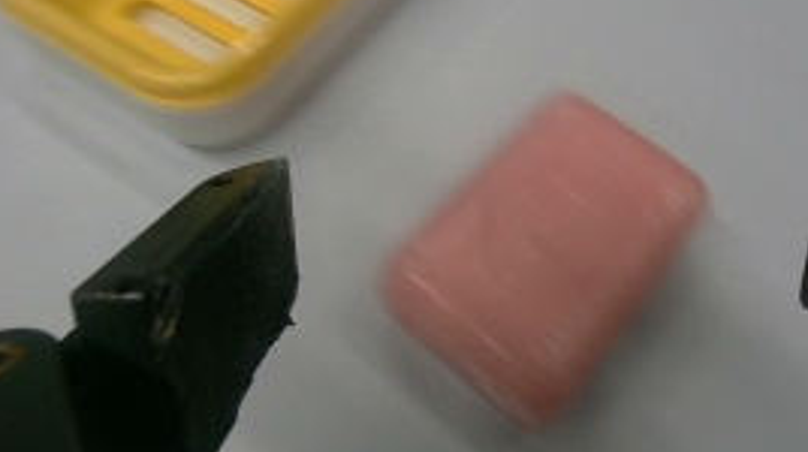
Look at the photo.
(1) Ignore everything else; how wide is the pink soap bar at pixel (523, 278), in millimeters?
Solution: 50 millimeters or so.
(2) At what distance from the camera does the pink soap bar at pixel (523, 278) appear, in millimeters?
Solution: It's about 151 millimeters away.
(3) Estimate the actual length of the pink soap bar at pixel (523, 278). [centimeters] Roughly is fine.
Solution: 8 centimeters, roughly.
